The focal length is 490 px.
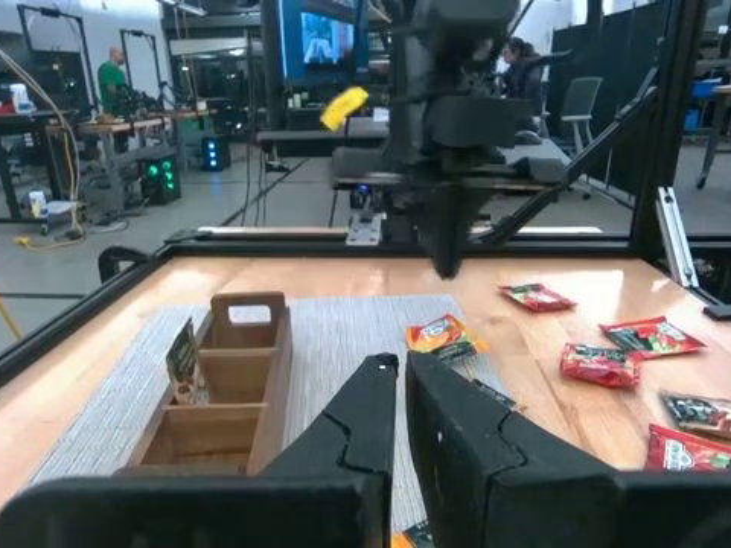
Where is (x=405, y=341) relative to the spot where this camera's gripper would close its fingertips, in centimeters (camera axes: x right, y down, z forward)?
(3.5, 4.9, 39.7)

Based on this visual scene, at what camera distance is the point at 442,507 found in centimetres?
7.9

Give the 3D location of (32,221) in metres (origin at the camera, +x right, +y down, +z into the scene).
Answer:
(-2.802, -0.443, 4.027)

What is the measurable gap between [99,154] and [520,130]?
15.386 feet

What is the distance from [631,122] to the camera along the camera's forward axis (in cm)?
68.9

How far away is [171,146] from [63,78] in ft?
3.465

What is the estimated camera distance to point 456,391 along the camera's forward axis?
8.3 centimetres

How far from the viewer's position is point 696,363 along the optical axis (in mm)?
464

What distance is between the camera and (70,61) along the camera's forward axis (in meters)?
3.956

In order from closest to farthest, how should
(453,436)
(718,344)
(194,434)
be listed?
(453,436) < (194,434) < (718,344)

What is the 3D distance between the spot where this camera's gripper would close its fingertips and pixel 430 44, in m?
0.292

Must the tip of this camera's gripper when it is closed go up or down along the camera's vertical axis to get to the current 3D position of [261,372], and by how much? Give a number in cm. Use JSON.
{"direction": "down", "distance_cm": 5.9}

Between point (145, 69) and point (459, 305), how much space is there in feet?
15.893

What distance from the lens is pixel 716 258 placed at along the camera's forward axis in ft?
2.410

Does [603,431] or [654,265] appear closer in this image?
[603,431]

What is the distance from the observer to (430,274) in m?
0.687

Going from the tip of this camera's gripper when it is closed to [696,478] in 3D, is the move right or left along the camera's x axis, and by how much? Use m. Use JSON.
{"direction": "right", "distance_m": 0.018}

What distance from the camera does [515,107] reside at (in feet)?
1.083

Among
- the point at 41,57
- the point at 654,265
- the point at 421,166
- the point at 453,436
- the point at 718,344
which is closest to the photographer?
the point at 453,436

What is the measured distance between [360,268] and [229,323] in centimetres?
28.3

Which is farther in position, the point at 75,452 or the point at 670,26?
the point at 670,26

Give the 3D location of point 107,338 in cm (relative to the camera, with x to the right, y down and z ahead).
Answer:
(-27.9, 7.0, 52.0)

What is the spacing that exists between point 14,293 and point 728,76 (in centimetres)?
557.1

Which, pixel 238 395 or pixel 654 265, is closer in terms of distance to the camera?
pixel 238 395

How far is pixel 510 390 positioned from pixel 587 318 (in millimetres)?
184

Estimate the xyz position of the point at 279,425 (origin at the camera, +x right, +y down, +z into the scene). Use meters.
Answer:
(-0.064, 0.112, 0.362)

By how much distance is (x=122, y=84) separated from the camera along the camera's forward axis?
419.3 cm
